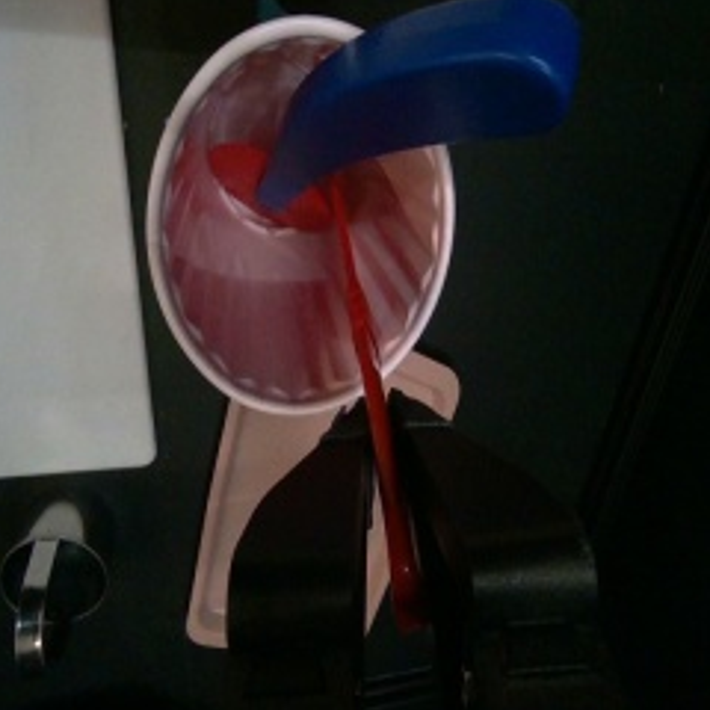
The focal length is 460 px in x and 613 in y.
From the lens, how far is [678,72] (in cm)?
28.2

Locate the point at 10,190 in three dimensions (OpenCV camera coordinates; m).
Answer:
(-0.164, -0.059, 0.222)

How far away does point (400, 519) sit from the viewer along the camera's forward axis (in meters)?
0.099

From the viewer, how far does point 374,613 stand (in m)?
0.403

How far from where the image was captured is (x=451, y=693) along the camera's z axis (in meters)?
0.097

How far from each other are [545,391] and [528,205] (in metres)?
0.119

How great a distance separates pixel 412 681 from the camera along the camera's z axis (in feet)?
1.483

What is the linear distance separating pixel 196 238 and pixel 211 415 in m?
0.126

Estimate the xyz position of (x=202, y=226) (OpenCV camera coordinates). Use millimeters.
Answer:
(-65, -41, 199)

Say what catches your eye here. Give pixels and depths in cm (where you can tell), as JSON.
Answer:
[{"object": "blue knife", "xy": [439, 78]}, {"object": "pink plate", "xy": [223, 519], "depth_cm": 32.8}, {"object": "red knife", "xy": [362, 344]}]

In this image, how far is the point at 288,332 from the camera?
198 mm

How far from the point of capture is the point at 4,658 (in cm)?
33.1

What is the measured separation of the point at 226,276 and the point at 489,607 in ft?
0.528

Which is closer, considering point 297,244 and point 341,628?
point 341,628

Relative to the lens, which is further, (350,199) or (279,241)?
(279,241)

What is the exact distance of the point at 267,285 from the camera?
0.211 meters

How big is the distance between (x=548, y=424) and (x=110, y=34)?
0.346 meters

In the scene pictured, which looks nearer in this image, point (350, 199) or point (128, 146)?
point (350, 199)
